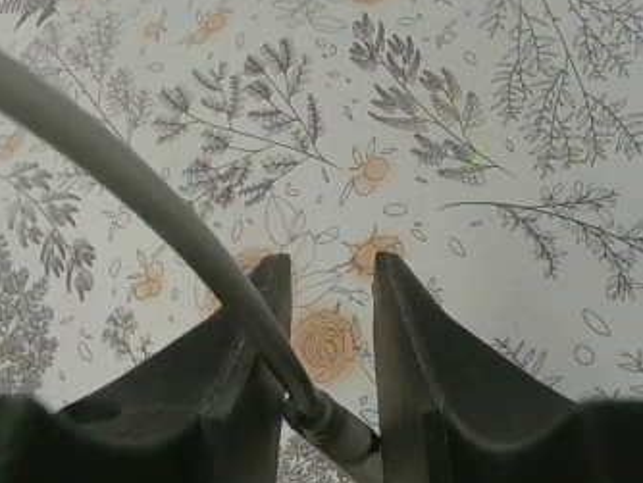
depth check: the spot at pixel (420, 303) beyond the spot at pixel (495, 102)?
No
Verify: the spot at pixel (172, 383) has smaller depth from the camera than the spot at pixel (501, 118).
Yes
the depth at the spot at pixel (436, 222)? [centimetres]
28.5 centimetres
